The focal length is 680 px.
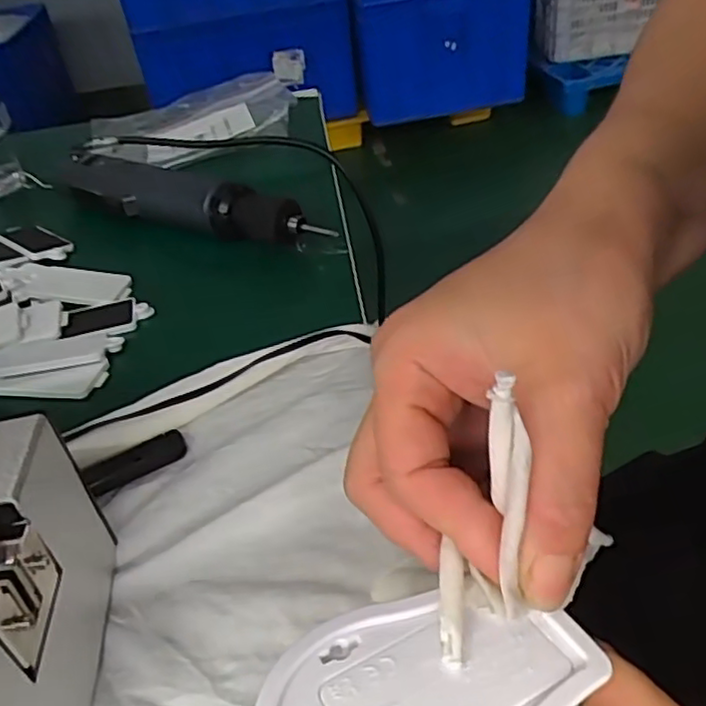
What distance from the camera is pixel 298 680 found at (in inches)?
7.05

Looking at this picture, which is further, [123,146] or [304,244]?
[123,146]

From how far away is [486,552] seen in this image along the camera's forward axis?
192 millimetres

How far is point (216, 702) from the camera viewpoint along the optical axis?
227 mm

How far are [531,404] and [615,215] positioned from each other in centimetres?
6.5

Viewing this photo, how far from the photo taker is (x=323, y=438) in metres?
0.32

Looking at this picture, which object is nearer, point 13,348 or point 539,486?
point 539,486

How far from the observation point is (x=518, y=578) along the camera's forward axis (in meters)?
0.19

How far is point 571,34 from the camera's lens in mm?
2268

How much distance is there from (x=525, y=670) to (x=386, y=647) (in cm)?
3.7

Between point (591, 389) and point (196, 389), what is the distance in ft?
0.69

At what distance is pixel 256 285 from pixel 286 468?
18.5 centimetres

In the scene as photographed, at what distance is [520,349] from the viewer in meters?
0.19

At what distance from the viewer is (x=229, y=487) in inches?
11.79

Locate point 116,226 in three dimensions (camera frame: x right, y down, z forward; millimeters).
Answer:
(-174, -93, 496)

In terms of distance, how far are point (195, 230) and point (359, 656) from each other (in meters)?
0.36

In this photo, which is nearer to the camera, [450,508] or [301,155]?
[450,508]

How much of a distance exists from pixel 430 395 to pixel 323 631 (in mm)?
73

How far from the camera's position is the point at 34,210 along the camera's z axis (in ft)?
1.79

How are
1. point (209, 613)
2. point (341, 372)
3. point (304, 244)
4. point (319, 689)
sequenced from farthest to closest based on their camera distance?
1. point (304, 244)
2. point (341, 372)
3. point (209, 613)
4. point (319, 689)

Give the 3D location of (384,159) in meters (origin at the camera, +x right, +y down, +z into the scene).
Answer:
(0.110, -0.674, 2.354)

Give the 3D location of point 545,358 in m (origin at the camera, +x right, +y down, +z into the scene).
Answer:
(0.052, 0.001, 0.184)

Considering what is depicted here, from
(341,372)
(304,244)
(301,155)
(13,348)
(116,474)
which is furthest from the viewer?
(301,155)
